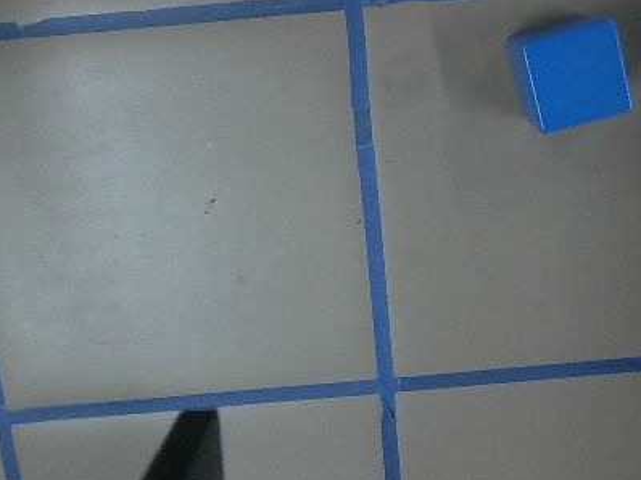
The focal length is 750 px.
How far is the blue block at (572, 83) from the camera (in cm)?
38.6
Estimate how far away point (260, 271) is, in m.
0.46
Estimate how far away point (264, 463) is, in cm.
48.3
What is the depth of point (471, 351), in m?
0.47
